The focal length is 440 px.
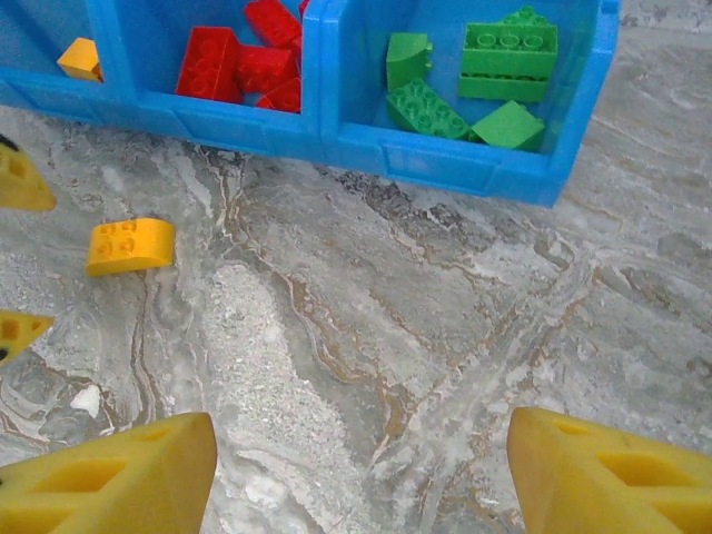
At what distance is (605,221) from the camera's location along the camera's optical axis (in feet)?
0.96

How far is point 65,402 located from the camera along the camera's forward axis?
282 mm

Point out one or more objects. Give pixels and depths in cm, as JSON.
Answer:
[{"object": "red bricks", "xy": [239, 61], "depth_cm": 34.3}, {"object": "blue bin", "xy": [445, 156], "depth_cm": 26.3}]

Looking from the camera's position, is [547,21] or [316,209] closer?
[316,209]

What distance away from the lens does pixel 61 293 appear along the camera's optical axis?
1.037 ft

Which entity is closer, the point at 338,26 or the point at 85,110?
the point at 338,26

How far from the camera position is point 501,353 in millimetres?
264

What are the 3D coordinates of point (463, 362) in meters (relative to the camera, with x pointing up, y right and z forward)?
(-0.058, 0.064, 0.265)

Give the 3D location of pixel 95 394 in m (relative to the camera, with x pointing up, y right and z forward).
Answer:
(-0.083, -0.172, 0.282)

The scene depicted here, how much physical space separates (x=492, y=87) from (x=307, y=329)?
225 millimetres

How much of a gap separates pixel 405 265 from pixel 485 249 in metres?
0.06

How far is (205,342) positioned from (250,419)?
2.42 inches

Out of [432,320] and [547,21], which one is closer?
[432,320]

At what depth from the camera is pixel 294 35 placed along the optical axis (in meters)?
0.37

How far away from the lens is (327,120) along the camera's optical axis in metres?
0.27

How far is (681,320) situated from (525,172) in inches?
5.19

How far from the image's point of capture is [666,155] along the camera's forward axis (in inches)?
12.15

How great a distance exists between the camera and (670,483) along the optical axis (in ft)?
0.22
